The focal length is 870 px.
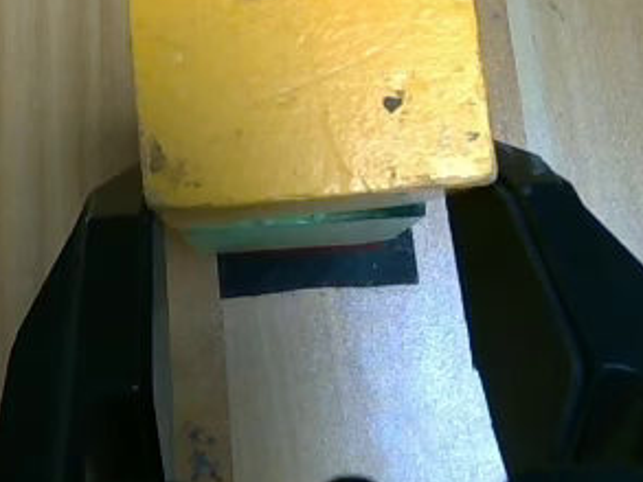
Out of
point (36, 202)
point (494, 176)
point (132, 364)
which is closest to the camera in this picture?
point (132, 364)

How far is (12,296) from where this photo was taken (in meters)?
0.214

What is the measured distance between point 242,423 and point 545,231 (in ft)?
0.424

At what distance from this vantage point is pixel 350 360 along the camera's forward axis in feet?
0.720

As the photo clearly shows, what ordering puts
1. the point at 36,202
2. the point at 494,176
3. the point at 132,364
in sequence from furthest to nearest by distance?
the point at 36,202, the point at 494,176, the point at 132,364

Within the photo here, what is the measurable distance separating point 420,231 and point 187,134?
12.8 cm

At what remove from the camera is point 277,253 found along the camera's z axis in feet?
0.724

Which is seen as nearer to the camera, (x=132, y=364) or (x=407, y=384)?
(x=132, y=364)

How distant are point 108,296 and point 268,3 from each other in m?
0.041

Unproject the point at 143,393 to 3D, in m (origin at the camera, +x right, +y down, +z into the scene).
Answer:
(-0.017, 0.015, 0.084)

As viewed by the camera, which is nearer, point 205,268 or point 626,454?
point 626,454

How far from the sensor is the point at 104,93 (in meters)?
0.222

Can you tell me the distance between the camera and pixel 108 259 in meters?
0.098

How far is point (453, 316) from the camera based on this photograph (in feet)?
0.731

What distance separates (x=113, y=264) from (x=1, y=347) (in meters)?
0.130

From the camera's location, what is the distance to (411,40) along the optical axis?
107mm

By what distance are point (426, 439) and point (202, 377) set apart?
55mm

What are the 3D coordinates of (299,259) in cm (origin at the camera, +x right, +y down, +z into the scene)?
(-0.6, 0.4, 22.1)

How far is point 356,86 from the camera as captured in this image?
10.6cm

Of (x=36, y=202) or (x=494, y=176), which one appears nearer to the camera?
(x=494, y=176)

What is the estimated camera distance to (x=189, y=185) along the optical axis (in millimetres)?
104

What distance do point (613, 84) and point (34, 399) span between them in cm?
19.0

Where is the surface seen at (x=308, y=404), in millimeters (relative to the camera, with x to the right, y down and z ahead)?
(-4, 39, 217)
